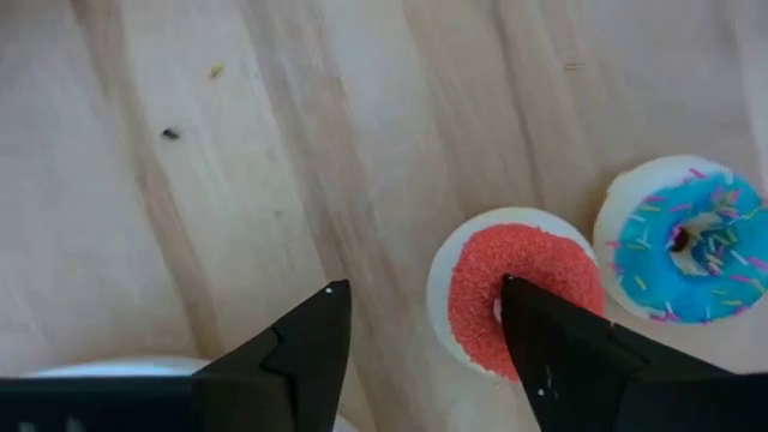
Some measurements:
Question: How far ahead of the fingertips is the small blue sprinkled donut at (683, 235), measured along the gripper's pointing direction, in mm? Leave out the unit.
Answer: 12

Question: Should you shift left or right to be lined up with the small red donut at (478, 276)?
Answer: right

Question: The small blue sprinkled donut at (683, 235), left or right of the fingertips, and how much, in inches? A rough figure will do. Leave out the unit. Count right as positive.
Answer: 3

